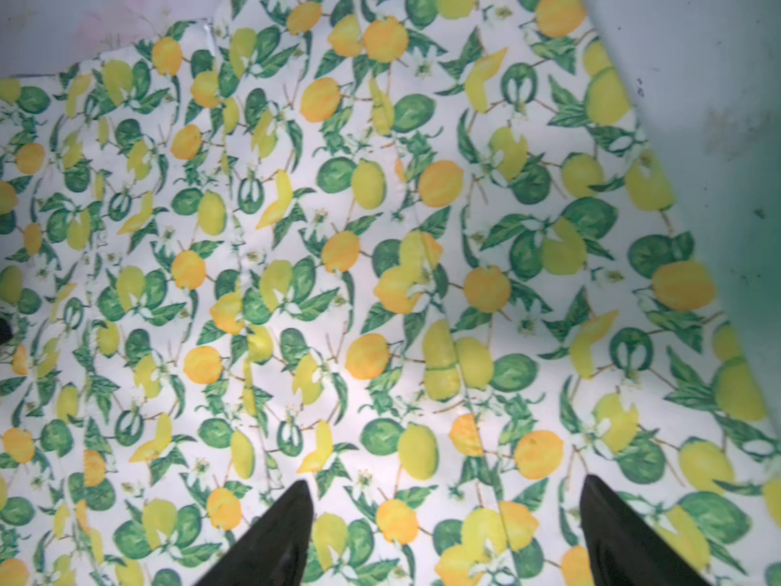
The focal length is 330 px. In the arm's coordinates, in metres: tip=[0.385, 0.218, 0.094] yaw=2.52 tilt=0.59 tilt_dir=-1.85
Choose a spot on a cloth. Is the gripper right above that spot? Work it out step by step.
Cloth: pixel (343, 265)
Spot straight below the gripper: (469, 421)
Gap right in the picture ~ -0.070 m
Gap up in the picture ~ 0.078 m
Picture right, in the arm's axes = (cos(yaw), sin(yaw)) = (cos(2.52), sin(2.52)) = (-0.813, 0.582)
Picture up, in the arm's axes = (-sin(yaw), cos(yaw)) = (-0.582, -0.813)
Move = gap right * picture right + gap up * picture up = -0.070 * (-0.813, 0.582) + 0.078 * (-0.582, -0.813) = (0.012, -0.104) m
New position = tip + move = (0.385, 0.218) + (0.012, -0.104) = (0.397, 0.114) m
Length of the move = sqrt(0.012**2 + (-0.104)**2) = 0.105 m
Lined up (within 0.02 m)? 0.105 >= 0.02, so no
